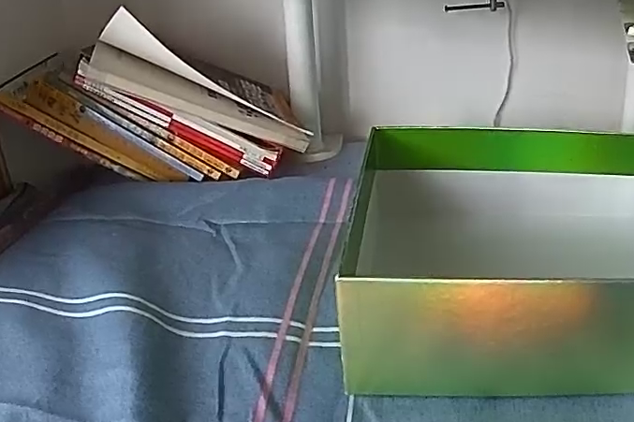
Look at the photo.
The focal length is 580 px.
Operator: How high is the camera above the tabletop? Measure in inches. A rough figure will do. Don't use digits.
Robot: Eight inches.
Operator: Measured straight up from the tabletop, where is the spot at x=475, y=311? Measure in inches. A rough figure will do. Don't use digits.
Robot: Two inches.
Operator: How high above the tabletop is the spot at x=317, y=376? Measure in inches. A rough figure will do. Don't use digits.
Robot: Zero inches.
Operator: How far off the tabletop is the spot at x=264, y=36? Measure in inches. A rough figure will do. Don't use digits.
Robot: Four inches.
